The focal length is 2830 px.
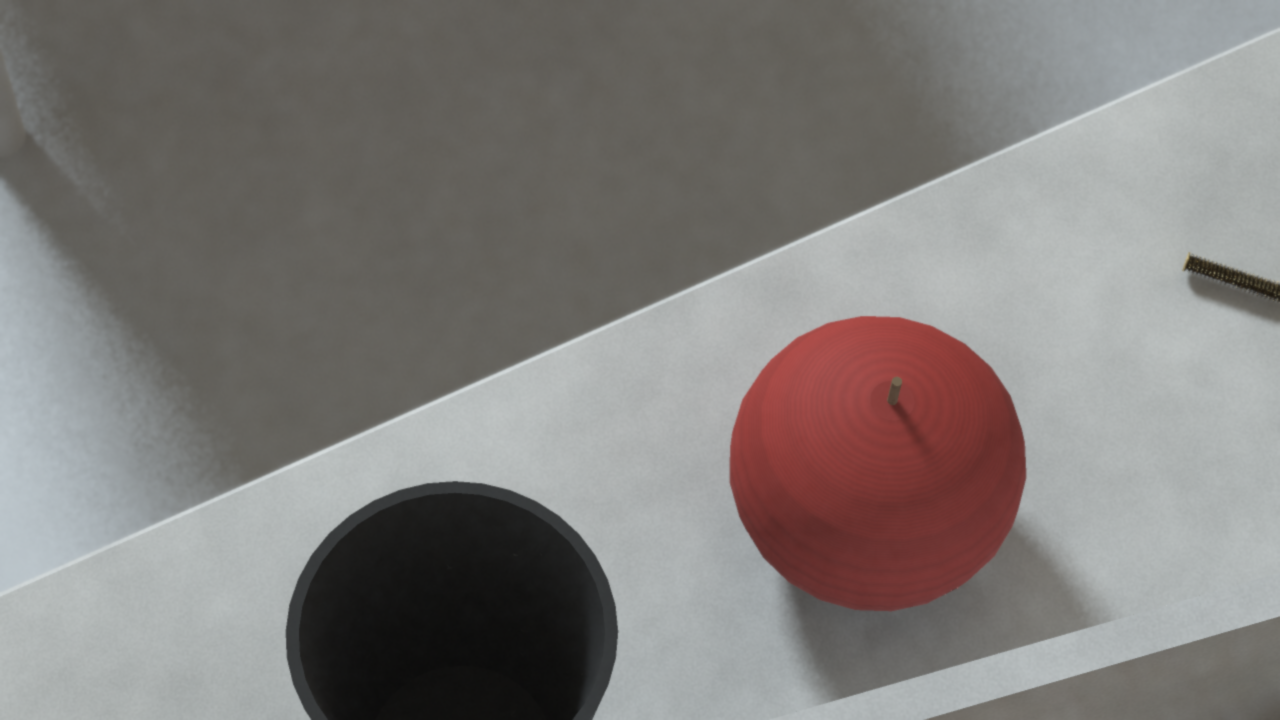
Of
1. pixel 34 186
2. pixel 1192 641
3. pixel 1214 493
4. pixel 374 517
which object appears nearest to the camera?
pixel 1192 641

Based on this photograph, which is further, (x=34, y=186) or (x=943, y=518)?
(x=34, y=186)

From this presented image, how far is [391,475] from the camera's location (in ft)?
2.460

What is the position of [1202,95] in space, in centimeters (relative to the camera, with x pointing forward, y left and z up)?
(81.5, -16.2, 7.6)

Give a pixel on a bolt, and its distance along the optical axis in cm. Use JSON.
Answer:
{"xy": [1232, 277], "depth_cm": 78.0}

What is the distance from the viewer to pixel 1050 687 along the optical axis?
1.977 ft

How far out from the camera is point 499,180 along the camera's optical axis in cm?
161.2

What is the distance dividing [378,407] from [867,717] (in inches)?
38.09

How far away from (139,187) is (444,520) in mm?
976

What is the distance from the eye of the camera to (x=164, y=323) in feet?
5.124

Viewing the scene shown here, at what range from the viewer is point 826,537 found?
27.10 inches

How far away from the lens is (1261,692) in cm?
65.5

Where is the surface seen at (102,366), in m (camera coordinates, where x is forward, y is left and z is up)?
(1.548, 0.294, -0.004)

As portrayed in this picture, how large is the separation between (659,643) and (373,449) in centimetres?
9.4

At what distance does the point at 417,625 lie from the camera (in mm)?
700

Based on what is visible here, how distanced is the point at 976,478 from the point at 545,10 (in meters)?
1.017

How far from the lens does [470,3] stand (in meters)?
1.669

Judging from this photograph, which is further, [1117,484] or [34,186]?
[34,186]
